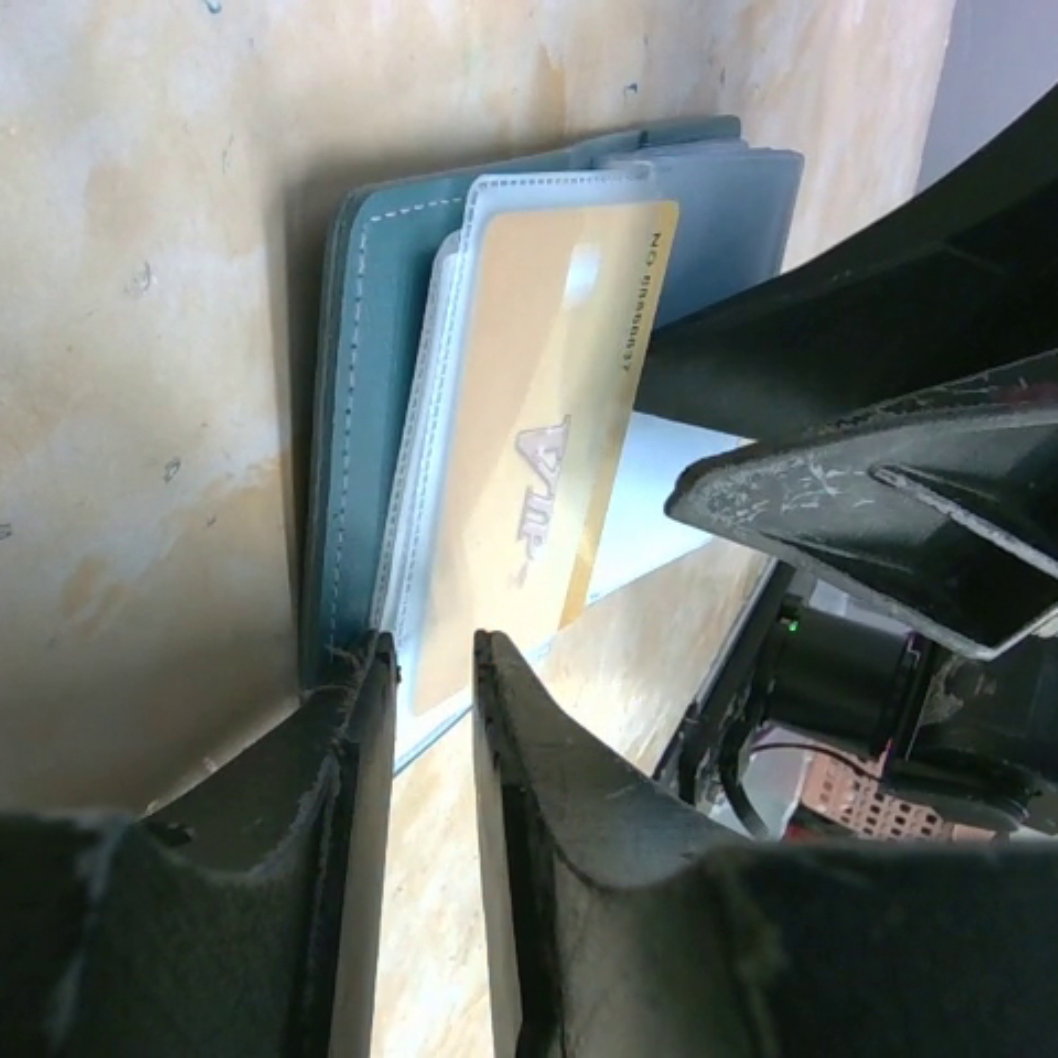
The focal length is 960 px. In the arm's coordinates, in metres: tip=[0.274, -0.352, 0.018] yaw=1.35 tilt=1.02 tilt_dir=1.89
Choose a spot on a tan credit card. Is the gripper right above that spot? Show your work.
Tan credit card: pixel (571, 263)
Spot straight below the gripper: (368, 630)
Error right in the image: about 0.030 m
Error up in the image: about 0.057 m
Image right, in the arm's axes = (cos(yaw), sin(yaw)) = (cos(1.35), sin(1.35)) = (0.219, 0.976)
Image up, in the arm's axes = (-sin(yaw), cos(yaw)) = (-0.976, 0.219)
Move = error right * image right + error up * image up = 0.030 * (0.219, 0.976) + 0.057 * (-0.976, 0.219) = (-0.049, 0.042) m
Target = tip + move = (0.274, -0.352) + (-0.049, 0.042) = (0.225, -0.310) m
Distance to move = sqrt((-0.049)^2 + 0.042^2) = 0.065 m
Lined up (within 0.02 m)? 0.065 >= 0.02, so no
